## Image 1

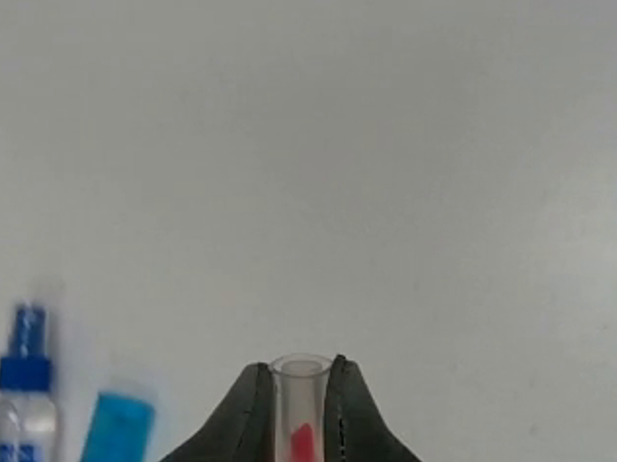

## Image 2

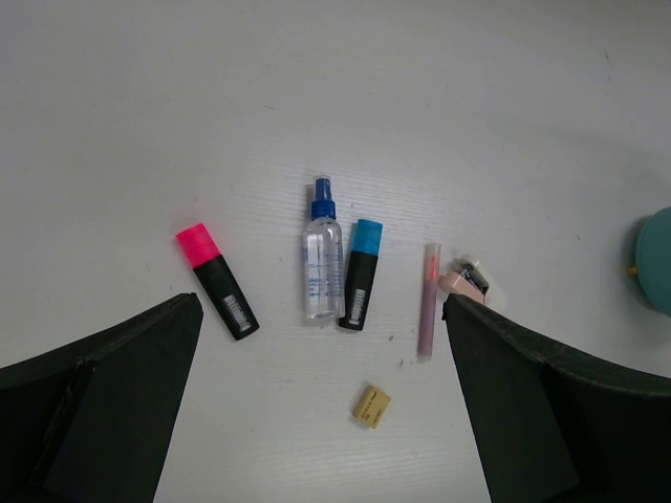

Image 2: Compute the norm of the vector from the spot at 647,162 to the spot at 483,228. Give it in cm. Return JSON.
{"result_cm": 28}

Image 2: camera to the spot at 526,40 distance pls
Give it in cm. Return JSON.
{"result_cm": 50}

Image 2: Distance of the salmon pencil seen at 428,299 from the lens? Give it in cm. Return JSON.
{"result_cm": 42}

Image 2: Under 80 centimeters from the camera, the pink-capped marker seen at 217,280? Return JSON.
{"result": true}

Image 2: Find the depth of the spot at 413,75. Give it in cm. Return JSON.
{"result_cm": 45}

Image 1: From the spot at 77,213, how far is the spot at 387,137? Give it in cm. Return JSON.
{"result_cm": 15}

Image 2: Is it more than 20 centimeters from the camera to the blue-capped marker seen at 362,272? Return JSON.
{"result": true}

